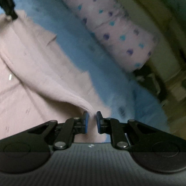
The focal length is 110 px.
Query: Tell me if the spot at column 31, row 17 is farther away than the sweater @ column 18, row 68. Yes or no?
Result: yes
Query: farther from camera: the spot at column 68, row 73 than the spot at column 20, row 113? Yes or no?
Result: yes
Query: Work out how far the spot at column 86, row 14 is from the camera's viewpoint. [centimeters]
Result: 58.7 cm
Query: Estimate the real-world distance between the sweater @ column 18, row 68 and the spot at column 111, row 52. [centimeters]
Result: 62.2 cm
